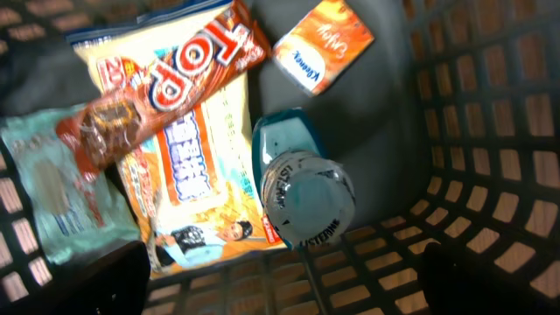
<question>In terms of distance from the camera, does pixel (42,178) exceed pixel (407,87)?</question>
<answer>No.</answer>
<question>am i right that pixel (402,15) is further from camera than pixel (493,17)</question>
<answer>Yes.</answer>
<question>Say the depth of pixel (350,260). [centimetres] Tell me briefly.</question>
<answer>Somewhere near 22.8 centimetres.</answer>
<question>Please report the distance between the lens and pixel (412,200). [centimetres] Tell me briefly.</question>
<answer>The depth is 27.3 centimetres.</answer>
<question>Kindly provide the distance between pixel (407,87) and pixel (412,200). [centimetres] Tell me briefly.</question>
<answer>I get 10.9 centimetres.</answer>
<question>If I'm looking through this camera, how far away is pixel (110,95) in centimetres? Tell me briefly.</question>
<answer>I'd estimate 20.6 centimetres.</answer>
